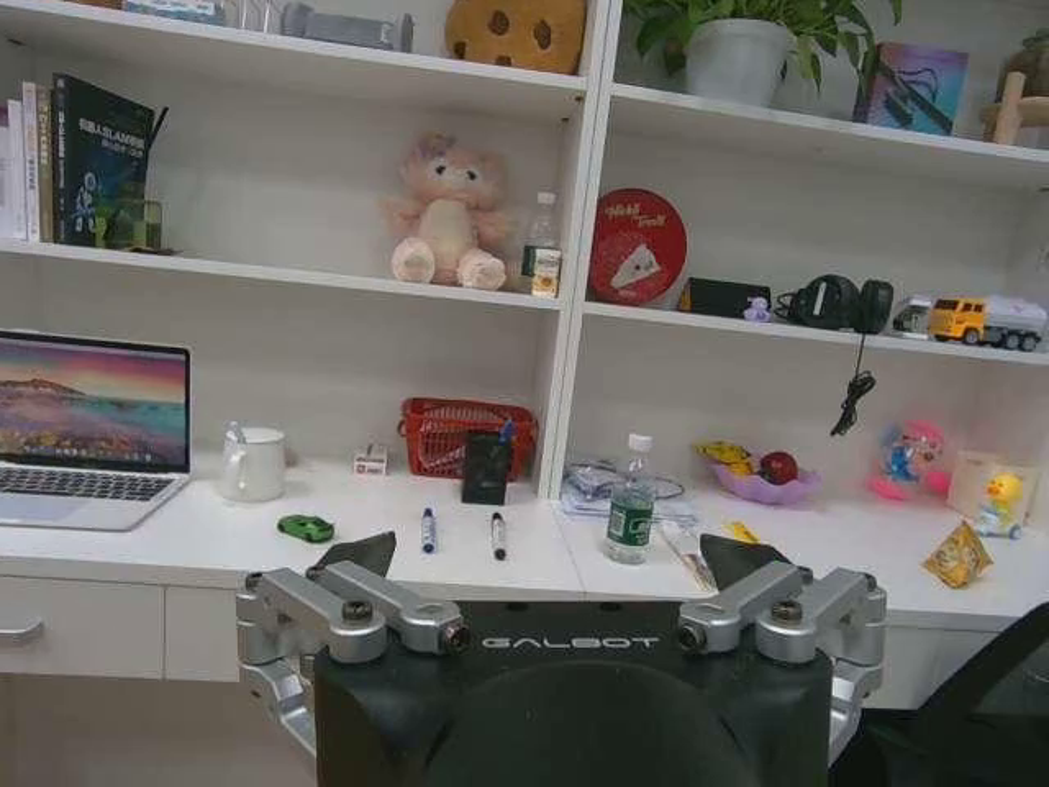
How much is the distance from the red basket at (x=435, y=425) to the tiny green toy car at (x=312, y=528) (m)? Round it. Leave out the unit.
0.34

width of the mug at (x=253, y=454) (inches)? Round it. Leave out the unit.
3

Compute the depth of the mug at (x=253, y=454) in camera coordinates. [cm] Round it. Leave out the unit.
94

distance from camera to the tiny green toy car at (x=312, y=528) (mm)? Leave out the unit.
844

